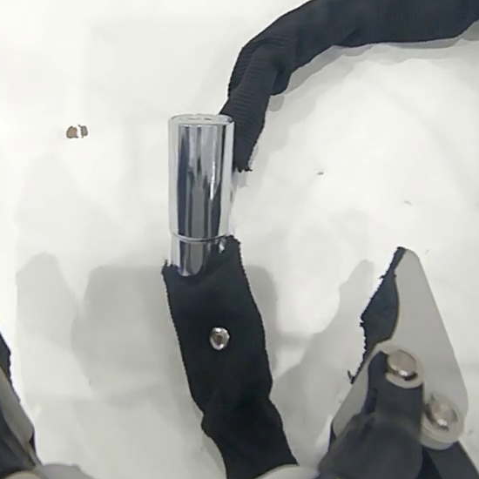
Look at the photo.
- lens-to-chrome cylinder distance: 12 cm
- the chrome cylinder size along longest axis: 4 cm
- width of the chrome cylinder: 2 cm
